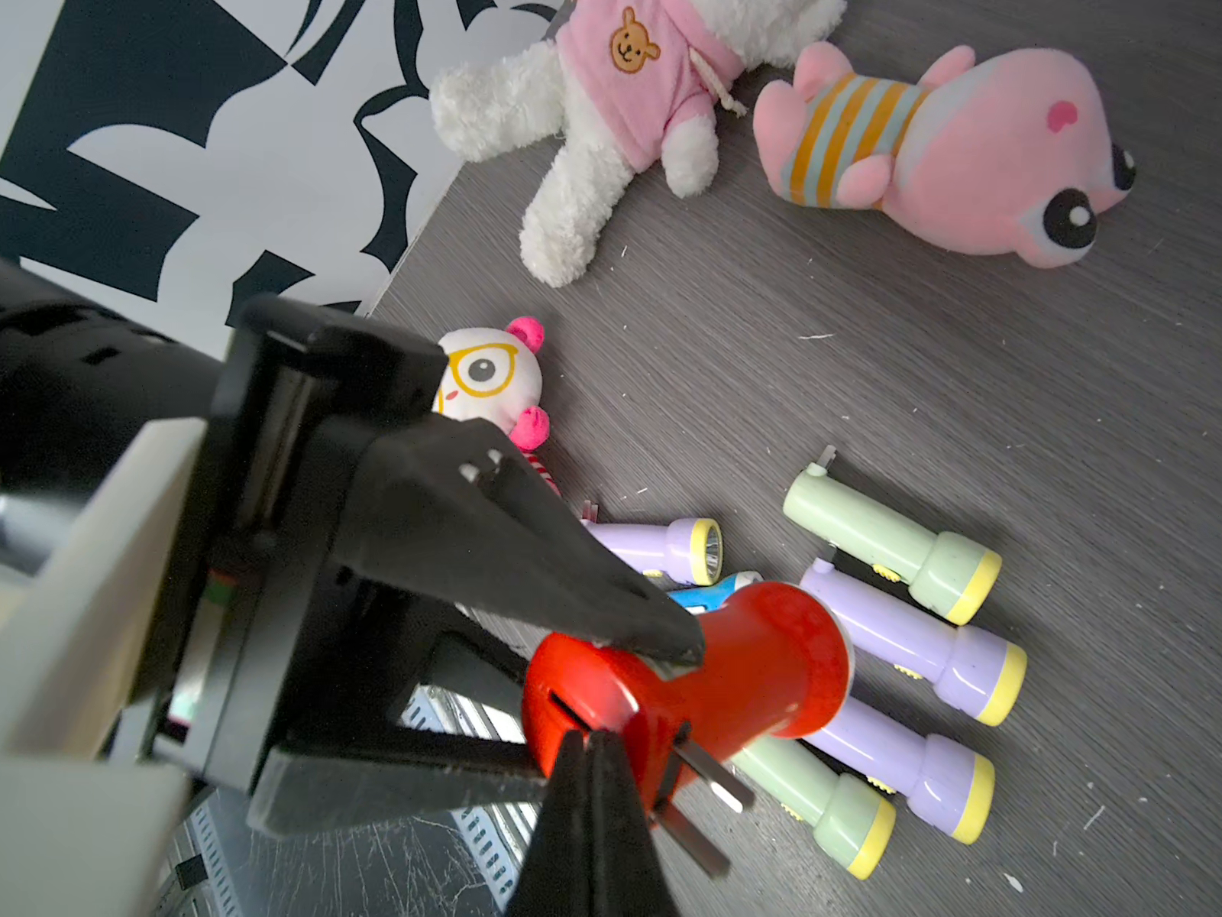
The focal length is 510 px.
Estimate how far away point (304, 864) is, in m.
0.552
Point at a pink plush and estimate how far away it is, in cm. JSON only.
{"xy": [984, 154], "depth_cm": 27.1}
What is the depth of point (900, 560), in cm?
31.2
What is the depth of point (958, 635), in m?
0.299
